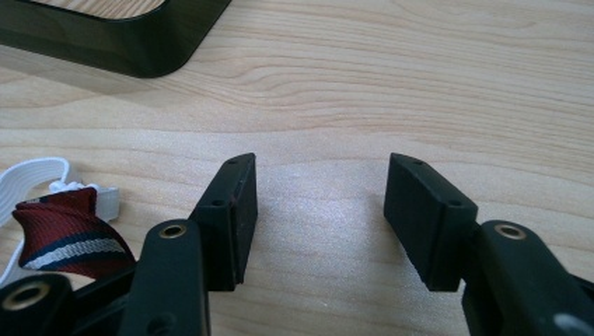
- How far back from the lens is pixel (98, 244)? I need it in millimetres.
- 68 millimetres from the camera.
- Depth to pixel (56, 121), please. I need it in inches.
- Estimated at 5.1 inches.
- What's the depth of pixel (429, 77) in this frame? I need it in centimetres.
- Roughly 14.2 centimetres from the viewpoint.
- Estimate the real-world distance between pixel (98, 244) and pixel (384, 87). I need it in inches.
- Estimated: 4.8 inches.
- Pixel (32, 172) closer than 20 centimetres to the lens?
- Yep.
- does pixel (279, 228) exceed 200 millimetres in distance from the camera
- Nope.
